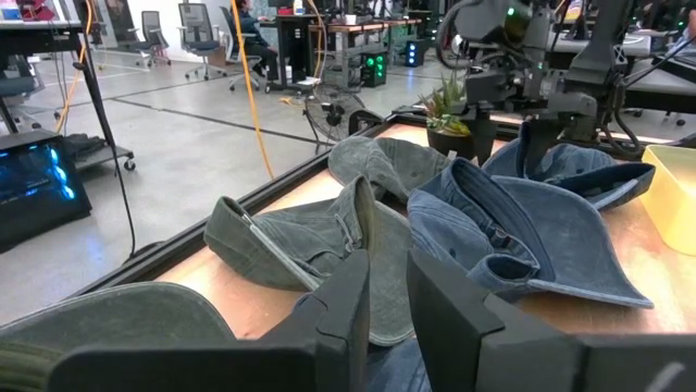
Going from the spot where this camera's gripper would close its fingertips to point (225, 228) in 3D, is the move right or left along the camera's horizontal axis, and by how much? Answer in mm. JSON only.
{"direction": "left", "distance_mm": 121}

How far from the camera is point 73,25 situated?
6.899ft

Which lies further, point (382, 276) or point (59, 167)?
point (59, 167)

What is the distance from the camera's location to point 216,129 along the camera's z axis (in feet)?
11.72

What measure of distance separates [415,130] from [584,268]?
18.70 inches

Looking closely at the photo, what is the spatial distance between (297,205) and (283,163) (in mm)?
2514

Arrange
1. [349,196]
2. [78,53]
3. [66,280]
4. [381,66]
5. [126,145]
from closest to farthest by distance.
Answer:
[349,196] → [66,280] → [78,53] → [126,145] → [381,66]

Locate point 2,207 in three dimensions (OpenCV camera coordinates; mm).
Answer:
(-1688, 38, 1693)

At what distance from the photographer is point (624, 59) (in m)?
0.60

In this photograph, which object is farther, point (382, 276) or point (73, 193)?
point (73, 193)

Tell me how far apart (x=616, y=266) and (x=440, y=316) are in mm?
374

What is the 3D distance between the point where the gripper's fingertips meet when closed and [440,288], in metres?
0.03

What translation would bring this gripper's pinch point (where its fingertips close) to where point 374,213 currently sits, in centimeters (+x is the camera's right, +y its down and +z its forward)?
(1.6, -0.3, 27.7)

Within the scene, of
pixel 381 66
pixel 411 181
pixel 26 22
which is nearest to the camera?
pixel 411 181

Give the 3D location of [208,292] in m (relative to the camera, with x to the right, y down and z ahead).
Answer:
(-0.136, 0.088, 0.335)

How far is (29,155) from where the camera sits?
1773mm

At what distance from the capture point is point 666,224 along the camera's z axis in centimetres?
41.2

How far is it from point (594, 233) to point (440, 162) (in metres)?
0.22

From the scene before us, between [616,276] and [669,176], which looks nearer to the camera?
[616,276]

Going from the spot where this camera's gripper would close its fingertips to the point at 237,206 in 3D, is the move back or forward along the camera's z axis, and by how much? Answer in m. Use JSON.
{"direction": "forward", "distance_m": 0.197}

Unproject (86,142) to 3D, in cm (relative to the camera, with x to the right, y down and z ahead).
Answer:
(-192.7, -41.8, 254.0)

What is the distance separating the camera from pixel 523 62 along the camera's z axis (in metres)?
0.43

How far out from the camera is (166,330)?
10.14 inches

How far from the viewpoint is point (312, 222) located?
40.6cm

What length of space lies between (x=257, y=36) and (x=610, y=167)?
18.276 ft

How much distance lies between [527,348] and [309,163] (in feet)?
1.76

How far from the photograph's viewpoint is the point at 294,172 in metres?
0.54
